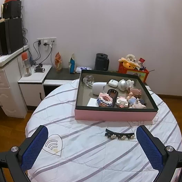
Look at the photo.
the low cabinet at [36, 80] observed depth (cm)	97.0
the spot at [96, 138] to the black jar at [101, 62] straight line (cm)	95.7
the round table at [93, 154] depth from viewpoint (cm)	23.5
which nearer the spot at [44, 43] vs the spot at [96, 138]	spot at [96, 138]
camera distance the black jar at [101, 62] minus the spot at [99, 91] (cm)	71.8
